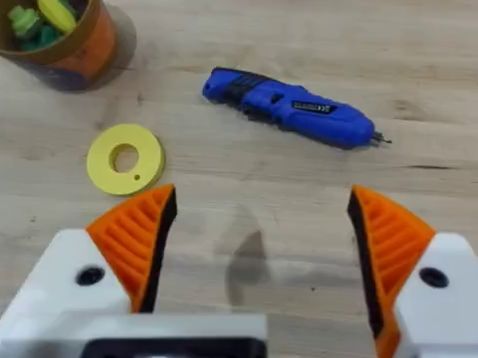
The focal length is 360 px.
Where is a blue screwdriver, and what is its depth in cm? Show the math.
Pixel: (290, 104)
Endpoints: (208, 79), (389, 140)
Span in the image = √((389 - 208)² + (140 - 79)²) = 191 px
Real span ≈ 23.1 cm
Depth = focal length × real span / span in the image = 360 × 23.1 / 191 = 43.5 cm
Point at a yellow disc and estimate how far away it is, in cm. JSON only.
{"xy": [124, 157], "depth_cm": 44.8}
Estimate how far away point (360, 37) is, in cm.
48.0
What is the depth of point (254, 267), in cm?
40.9
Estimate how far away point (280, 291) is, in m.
0.40
